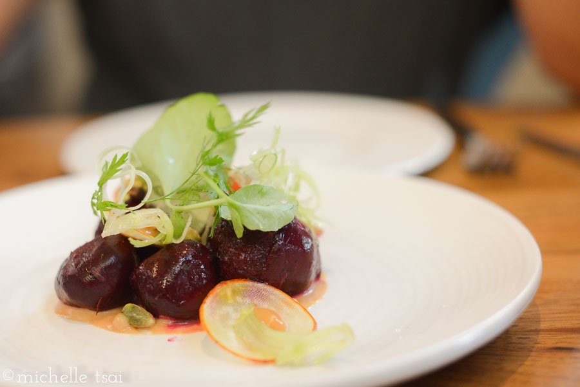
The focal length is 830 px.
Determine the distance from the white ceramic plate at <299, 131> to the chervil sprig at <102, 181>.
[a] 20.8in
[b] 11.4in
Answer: b
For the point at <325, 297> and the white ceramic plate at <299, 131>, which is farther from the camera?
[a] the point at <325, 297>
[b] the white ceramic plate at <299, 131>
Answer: b
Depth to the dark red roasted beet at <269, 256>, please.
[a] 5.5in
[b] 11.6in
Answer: b
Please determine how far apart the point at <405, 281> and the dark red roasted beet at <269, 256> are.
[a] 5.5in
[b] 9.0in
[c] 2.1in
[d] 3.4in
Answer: c
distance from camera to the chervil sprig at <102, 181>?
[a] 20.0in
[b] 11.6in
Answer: b
